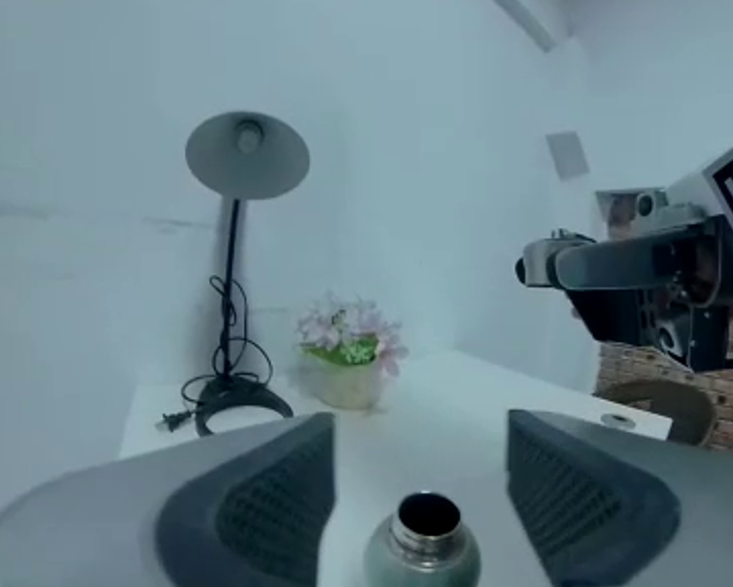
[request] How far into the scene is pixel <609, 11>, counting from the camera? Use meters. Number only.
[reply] 0.812
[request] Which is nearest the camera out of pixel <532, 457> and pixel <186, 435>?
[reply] pixel <532, 457>
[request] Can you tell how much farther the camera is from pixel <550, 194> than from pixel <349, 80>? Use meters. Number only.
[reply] 0.504
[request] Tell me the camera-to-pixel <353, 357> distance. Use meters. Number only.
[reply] 0.479
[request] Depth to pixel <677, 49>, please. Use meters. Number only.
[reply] 0.633
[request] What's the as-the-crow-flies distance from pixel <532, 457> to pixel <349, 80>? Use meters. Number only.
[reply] 0.777
